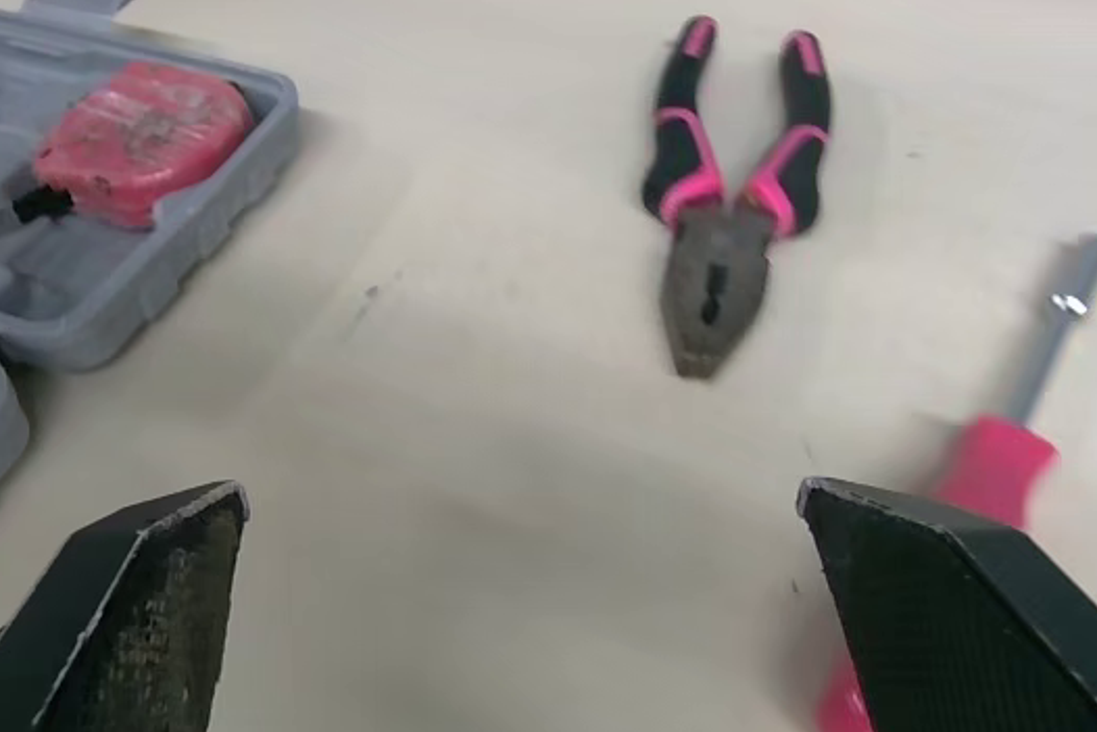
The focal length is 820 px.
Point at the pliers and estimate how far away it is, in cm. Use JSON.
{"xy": [716, 282], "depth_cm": 20.9}
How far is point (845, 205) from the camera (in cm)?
23.3
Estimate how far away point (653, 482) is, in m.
0.183
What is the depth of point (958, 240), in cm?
22.4
